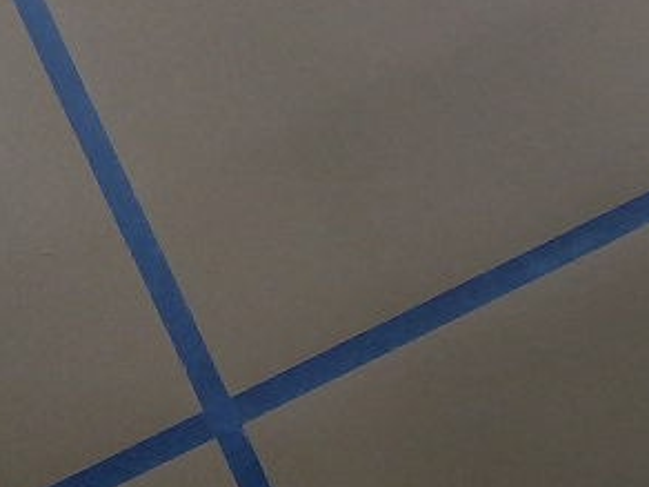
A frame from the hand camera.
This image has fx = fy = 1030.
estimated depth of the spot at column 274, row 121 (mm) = 362
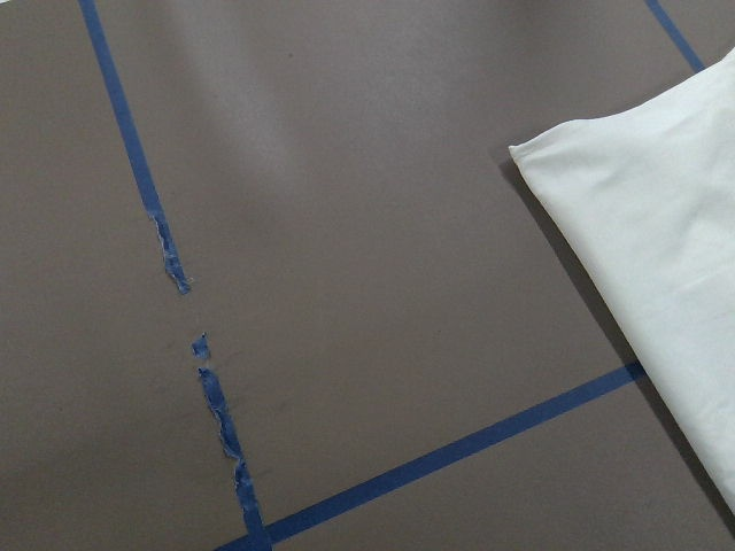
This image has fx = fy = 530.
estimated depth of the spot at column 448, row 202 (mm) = 344
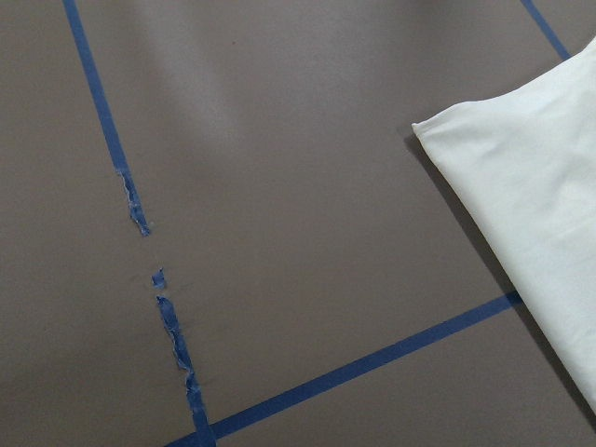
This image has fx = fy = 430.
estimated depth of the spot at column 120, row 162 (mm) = 334
